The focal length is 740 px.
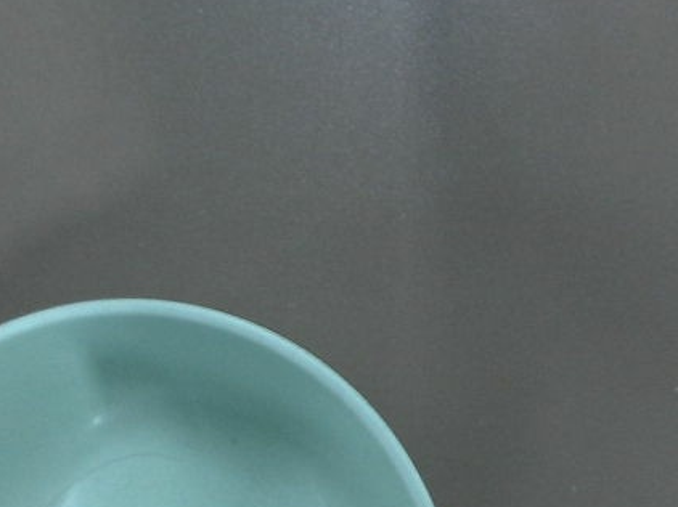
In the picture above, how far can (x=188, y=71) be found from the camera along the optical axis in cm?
20.6

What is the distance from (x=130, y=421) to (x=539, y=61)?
5.74 inches

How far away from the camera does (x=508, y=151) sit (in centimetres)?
20.2

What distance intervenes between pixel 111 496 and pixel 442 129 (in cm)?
13.1

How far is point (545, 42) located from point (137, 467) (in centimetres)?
15.9

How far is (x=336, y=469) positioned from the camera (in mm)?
195

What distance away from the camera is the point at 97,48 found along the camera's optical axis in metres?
0.207

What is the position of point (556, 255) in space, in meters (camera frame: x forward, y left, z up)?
(0.201, -0.060, -0.001)

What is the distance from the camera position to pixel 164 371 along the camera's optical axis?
19.0 cm

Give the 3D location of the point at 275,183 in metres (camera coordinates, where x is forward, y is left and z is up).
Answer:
(0.204, 0.017, 0.019)

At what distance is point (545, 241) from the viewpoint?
201 millimetres

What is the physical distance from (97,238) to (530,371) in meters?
0.123

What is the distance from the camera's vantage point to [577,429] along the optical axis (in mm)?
199

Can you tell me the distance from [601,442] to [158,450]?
4.64 inches

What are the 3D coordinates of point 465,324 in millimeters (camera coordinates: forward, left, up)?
(201, -34, -19)

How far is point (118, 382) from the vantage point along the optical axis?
7.49 inches

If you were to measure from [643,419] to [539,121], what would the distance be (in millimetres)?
86

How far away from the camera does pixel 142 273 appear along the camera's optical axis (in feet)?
0.673
